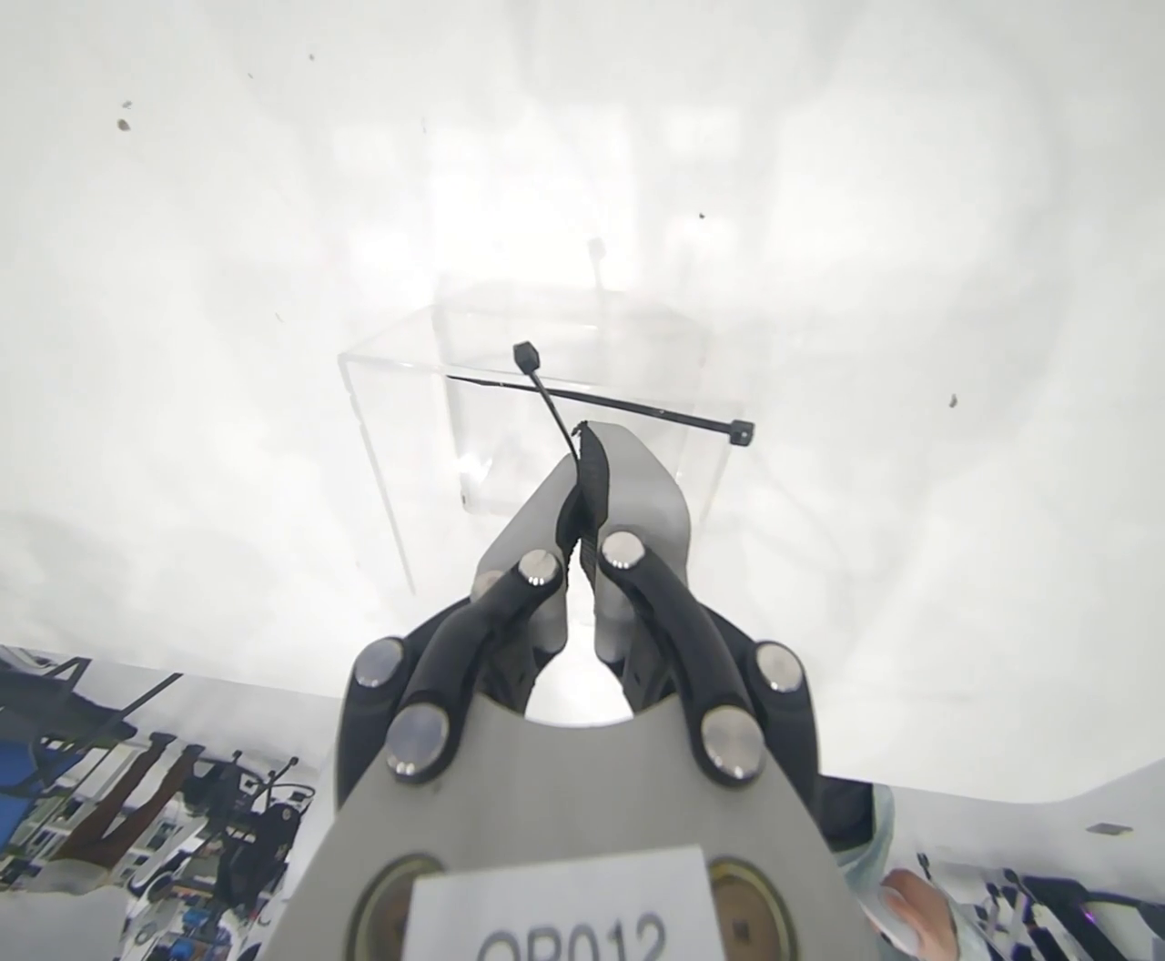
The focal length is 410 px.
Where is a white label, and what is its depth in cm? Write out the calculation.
Location: (644, 905)
Opposite edges: (411, 903), (712, 903)
Apparent size = 712 − 411 = 301 px
True size ≈ 3.3 cm
Depth = focal length × true size ÷ apparent size = 410 × 3.3 ÷ 301 = 4.5 cm
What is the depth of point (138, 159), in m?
0.108
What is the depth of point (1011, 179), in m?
0.092
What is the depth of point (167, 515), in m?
0.213
